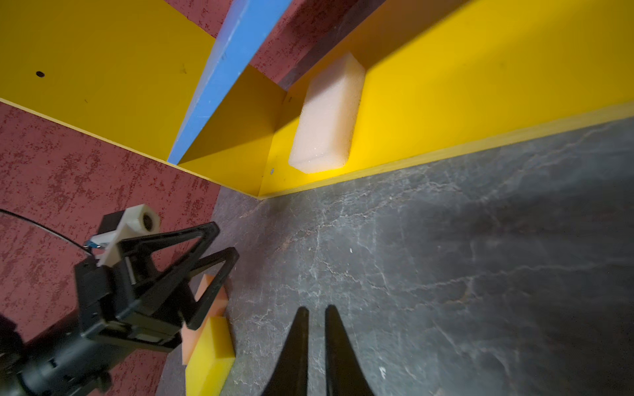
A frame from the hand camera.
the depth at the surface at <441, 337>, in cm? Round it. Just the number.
12

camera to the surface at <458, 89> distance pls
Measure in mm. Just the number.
150

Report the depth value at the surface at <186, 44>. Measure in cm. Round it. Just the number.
32

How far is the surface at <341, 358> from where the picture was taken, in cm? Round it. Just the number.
7

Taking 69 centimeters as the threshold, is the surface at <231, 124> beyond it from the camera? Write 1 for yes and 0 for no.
0

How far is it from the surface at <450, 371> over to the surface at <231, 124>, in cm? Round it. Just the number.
36

